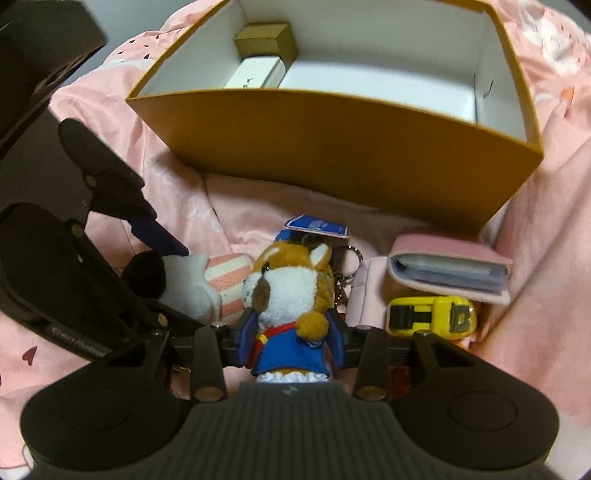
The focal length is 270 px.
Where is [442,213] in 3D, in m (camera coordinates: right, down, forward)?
(0.114, -0.028, 0.186)

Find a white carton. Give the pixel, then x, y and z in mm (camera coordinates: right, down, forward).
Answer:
[254, 73], at (-43, -203, 270)

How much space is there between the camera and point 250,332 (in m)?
0.11

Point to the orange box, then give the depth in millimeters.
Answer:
(331, 147), 169 millimeters

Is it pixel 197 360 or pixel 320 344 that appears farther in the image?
pixel 320 344

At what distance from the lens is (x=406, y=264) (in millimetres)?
133

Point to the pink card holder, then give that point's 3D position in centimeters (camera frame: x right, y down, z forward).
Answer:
(450, 266), at (8.0, 0.8, 12.3)

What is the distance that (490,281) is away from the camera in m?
0.11

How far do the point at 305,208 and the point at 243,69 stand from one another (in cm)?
20.4

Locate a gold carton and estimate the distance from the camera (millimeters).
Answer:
[266,43], 259 millimeters

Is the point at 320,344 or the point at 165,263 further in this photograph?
the point at 165,263

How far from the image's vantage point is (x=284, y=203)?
0.23 metres

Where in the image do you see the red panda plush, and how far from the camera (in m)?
(286,291), 0.132 m

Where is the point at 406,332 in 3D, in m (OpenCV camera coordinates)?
(0.057, 0.041, 0.124)

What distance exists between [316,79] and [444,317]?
29.2 centimetres

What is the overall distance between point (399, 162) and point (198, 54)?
0.786 feet

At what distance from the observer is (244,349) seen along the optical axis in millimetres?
98

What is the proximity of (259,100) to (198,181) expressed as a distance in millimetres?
136

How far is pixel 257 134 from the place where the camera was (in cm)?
18.3

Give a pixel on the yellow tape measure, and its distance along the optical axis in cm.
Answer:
[431,316], 11.5 cm

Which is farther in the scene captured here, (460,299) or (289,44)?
(289,44)

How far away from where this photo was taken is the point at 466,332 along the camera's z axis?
10.4 cm

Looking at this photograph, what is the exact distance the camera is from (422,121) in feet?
0.38
